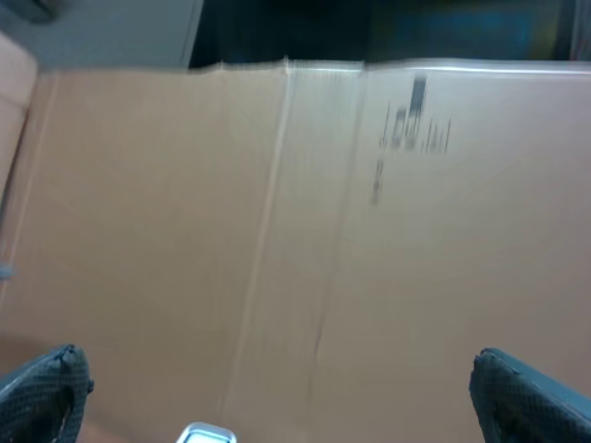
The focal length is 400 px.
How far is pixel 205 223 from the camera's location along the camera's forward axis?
2.553ft

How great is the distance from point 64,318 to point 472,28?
158.8 centimetres

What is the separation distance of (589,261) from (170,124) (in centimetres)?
78.1

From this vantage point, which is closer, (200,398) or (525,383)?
(525,383)

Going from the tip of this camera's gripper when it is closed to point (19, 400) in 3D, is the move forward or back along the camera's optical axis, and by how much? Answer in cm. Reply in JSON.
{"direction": "back", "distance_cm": 2.5}

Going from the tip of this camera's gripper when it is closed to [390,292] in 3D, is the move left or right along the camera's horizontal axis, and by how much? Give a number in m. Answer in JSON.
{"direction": "right", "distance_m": 0.157}

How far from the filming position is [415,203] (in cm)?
66.0

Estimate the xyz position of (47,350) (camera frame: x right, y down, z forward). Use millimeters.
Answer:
(-542, 281, 849)

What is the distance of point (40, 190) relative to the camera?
0.940 meters

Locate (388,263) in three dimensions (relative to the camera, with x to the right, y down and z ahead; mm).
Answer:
(151, 69, 658)

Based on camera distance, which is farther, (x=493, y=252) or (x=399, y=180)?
(x=399, y=180)

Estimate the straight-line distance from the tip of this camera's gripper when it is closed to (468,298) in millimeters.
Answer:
588

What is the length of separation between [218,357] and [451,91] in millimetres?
615

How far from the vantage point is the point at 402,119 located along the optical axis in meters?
0.690

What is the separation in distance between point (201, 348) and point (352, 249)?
0.336 m

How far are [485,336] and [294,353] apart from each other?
0.300 m

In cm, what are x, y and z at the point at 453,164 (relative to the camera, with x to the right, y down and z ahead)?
(25.5, -9.2, 65.2)

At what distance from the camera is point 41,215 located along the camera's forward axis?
3.028 feet

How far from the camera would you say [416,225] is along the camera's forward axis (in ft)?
2.143

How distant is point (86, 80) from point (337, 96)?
2.085 ft

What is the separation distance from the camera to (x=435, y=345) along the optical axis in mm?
618

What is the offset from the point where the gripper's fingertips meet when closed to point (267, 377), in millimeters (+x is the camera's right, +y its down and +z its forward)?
(-45, 235, 594)

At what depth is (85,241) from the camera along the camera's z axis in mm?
866

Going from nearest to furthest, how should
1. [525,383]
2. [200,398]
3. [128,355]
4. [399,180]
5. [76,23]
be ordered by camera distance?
1. [525,383]
2. [399,180]
3. [200,398]
4. [128,355]
5. [76,23]

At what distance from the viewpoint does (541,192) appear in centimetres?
60.6

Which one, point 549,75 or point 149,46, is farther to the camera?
point 149,46

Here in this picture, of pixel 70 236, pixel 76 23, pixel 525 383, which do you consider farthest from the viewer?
pixel 76 23
